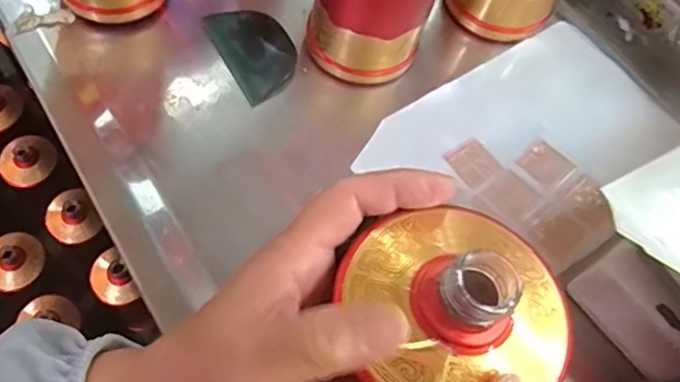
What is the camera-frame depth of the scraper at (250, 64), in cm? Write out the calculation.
Opposite edges: (215, 13), (268, 100)
Actual span across the view ≈ 8.3 cm
Apparent span = sqrt((268 - 215)^2 + (100 - 13)^2) = 102 px
Focal length ≈ 590 px
Distance from the camera = focal length * actual span / apparent span = 590 * 8.3 / 102 = 48.0 cm
